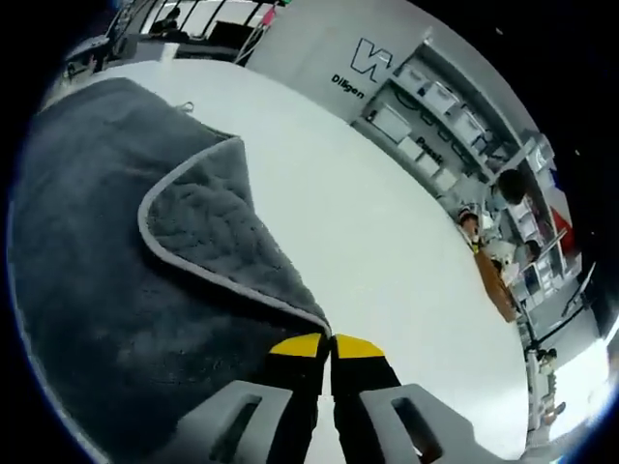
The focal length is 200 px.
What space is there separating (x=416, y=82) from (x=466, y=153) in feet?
3.439

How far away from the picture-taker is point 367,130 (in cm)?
186.6

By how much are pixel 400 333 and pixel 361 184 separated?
30.7 centimetres

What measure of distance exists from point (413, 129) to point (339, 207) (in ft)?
7.852

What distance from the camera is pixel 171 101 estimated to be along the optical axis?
237 millimetres

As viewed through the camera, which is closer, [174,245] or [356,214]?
[174,245]

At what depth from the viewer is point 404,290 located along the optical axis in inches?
10.59

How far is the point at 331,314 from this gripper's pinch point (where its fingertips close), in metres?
0.053

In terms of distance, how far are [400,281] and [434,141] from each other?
2.482m

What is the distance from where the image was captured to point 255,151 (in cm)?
27.5

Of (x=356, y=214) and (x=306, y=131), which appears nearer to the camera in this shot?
(x=356, y=214)

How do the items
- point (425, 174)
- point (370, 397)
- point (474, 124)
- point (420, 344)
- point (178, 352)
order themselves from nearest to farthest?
1. point (370, 397)
2. point (178, 352)
3. point (420, 344)
4. point (474, 124)
5. point (425, 174)

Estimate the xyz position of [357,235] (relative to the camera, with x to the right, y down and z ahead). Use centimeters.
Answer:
(5.1, -0.8, 28.3)

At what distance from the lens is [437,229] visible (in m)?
0.579

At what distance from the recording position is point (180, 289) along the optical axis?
106 mm

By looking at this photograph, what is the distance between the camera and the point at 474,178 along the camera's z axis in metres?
2.016

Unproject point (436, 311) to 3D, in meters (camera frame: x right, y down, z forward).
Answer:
(0.192, 0.117, 0.286)

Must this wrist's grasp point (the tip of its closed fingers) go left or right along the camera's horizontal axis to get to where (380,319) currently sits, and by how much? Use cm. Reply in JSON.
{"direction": "right", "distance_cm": 5.5}

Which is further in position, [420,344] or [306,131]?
[306,131]

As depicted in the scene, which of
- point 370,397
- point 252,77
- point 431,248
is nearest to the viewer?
point 370,397

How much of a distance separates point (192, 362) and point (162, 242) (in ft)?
0.264

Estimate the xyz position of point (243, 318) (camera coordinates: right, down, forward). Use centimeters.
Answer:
(-5.0, 5.0, 11.9)

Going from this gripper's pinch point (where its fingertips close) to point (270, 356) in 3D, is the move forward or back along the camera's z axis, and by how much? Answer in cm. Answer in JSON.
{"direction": "back", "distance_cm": 5.3}

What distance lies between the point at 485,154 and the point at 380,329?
2785mm

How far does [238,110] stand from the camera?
1.104 feet

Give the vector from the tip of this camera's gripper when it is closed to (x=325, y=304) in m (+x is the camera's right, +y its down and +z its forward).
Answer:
(-0.007, 0.003, 0.056)

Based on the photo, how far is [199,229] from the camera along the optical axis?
129 millimetres
